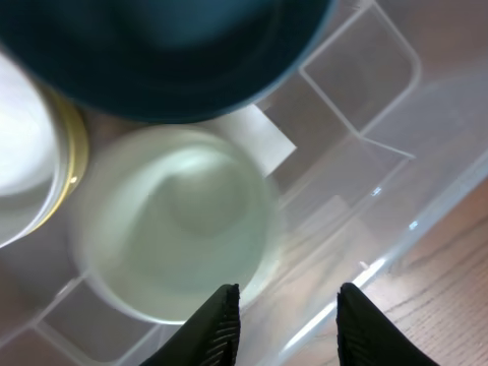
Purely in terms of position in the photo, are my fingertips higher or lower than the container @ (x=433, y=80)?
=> Lower
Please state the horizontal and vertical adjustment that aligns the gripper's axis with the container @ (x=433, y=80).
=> Right by 0.121 meters and up by 0.031 meters
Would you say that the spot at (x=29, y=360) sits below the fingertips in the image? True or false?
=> True
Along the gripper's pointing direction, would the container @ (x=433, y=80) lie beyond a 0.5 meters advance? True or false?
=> False
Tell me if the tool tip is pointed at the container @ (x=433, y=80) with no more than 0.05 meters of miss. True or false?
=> False
